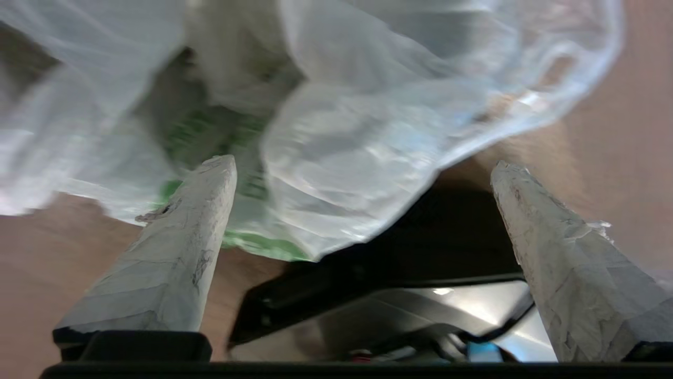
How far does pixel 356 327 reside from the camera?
391mm

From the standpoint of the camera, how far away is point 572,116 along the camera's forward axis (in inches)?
19.92

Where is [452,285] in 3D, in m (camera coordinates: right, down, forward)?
(0.121, 0.100, 0.356)

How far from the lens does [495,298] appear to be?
1.200 feet

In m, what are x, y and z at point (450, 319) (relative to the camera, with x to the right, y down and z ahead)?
(0.128, 0.147, 0.381)

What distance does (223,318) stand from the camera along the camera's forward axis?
2.806ft

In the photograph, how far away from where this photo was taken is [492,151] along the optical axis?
1.811 feet

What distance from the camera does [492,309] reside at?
0.374m

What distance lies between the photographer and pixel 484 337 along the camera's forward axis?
0.396 metres

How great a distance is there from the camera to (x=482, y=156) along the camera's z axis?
55.8cm

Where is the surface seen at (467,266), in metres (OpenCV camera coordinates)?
(0.145, 0.086, 0.378)

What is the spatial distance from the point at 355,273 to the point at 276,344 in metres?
0.136

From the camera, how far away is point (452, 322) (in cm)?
38.4
